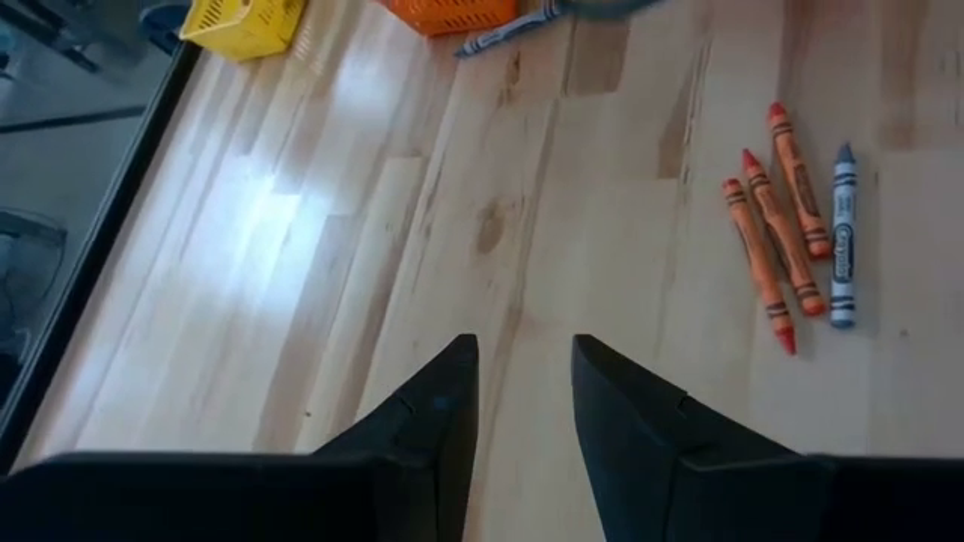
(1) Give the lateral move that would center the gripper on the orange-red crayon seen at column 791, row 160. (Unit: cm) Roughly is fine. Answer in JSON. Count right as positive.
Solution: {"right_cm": 14}
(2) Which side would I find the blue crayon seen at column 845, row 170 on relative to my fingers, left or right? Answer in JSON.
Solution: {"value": "right"}
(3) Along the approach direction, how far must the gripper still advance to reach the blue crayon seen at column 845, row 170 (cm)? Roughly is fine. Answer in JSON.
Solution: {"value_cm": 13}
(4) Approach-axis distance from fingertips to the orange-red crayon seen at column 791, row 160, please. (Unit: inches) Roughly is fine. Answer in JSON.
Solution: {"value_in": 6}
